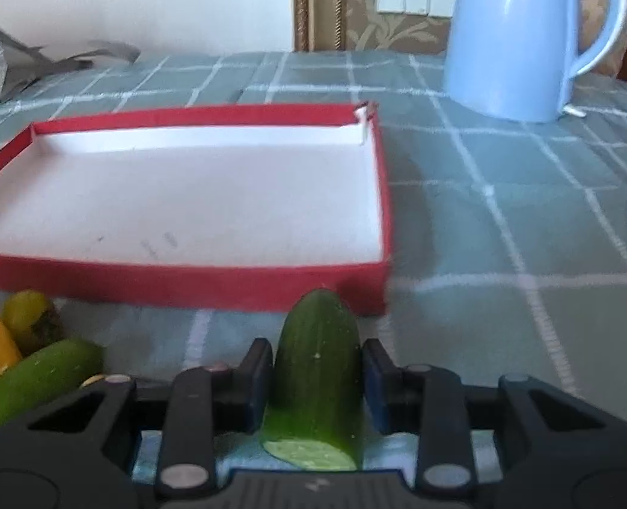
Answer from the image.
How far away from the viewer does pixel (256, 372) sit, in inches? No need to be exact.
4 in
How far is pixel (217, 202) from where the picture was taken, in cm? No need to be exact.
30 cm
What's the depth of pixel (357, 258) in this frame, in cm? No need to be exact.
25 cm
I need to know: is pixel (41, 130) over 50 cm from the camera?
No
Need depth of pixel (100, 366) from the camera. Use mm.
184 mm
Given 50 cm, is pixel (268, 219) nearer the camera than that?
Yes
